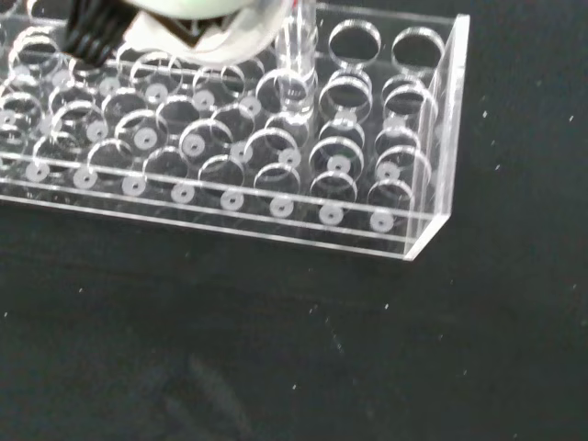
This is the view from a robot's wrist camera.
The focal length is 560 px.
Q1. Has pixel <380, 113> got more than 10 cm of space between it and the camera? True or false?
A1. True

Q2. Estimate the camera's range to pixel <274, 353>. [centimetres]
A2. 25.0 cm

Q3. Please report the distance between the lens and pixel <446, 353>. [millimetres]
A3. 249 mm

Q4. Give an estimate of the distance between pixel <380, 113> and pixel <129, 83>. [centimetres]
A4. 12.8 cm

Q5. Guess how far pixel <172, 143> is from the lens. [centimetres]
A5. 27.7 cm

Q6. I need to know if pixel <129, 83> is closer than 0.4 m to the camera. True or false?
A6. True

